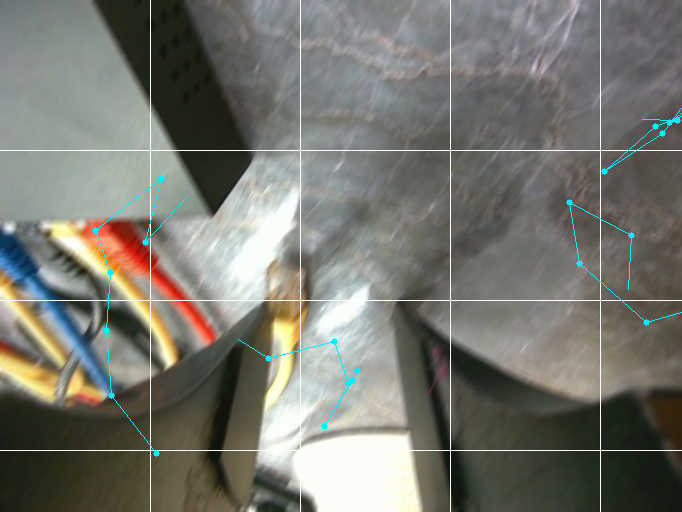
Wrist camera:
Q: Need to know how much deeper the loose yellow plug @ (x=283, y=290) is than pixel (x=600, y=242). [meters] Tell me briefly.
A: Estimated 0.039 metres.
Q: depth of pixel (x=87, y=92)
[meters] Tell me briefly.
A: Roughly 0.084 metres from the viewpoint.
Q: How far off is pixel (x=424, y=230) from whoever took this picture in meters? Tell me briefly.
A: I'd estimate 0.120 metres.
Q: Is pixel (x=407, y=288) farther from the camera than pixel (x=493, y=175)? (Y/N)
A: Y
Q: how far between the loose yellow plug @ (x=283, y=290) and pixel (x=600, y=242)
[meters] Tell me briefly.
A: roughly 0.098 metres
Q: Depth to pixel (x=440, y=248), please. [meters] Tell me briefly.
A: Close to 0.123 metres.
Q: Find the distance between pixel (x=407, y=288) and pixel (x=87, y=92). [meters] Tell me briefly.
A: It's about 0.103 metres.
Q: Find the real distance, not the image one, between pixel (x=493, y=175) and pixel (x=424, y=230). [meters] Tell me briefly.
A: It comes to 0.026 metres.
